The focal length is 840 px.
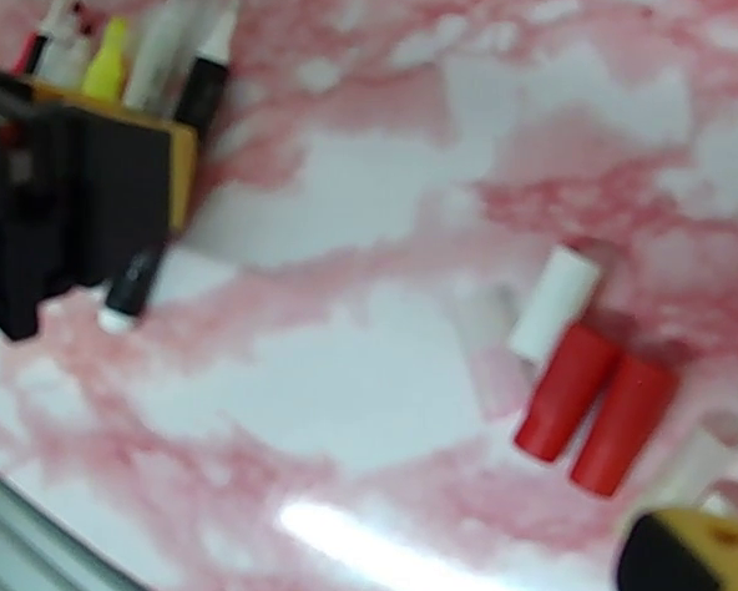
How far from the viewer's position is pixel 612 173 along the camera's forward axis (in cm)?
23.5

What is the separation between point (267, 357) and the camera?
290 mm

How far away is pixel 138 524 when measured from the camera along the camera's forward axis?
31.0cm

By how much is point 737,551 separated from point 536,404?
0.14m

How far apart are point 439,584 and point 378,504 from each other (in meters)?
0.03

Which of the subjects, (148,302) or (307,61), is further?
(148,302)

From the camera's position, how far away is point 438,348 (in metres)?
0.26

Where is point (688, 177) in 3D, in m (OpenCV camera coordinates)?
(0.092, -0.031, 0.223)

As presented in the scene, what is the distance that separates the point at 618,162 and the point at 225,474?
0.17 m

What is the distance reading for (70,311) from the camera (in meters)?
0.35

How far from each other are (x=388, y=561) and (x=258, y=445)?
0.06 metres

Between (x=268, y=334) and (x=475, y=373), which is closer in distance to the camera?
(x=475, y=373)

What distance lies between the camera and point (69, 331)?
345mm

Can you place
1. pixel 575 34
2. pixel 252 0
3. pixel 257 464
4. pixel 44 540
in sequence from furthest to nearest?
pixel 44 540
pixel 252 0
pixel 257 464
pixel 575 34

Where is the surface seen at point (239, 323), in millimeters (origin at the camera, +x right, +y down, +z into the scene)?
(-46, 10, 298)

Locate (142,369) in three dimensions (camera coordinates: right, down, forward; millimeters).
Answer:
(-88, 30, 320)

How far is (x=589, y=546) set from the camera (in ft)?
0.73

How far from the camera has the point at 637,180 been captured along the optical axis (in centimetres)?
23.0

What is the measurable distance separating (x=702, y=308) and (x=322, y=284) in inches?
4.99

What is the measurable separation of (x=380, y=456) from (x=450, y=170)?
93 millimetres

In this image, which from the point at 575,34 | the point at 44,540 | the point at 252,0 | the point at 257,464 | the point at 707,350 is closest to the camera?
the point at 707,350

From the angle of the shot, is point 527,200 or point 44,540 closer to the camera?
point 527,200

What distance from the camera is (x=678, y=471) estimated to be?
212mm
